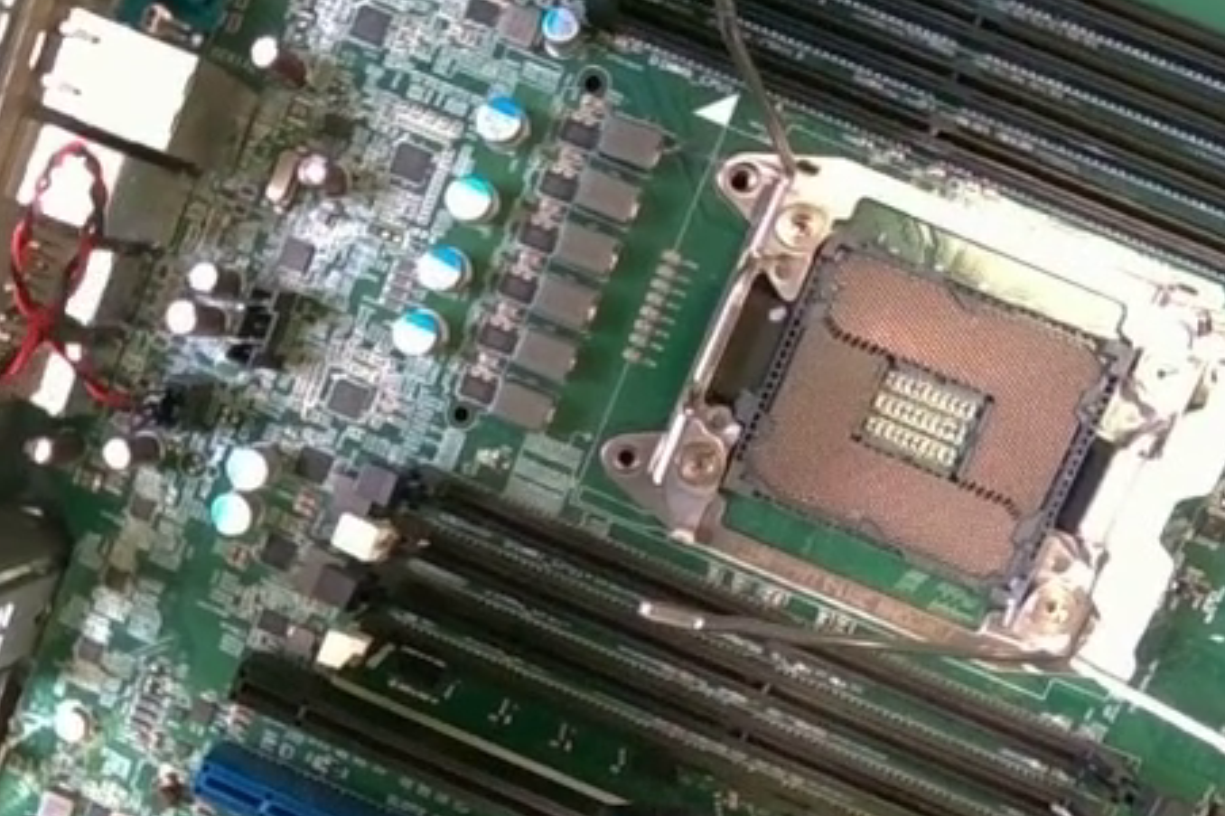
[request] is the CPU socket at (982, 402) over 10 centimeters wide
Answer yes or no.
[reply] no
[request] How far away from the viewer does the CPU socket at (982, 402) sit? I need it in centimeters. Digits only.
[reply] 19.6
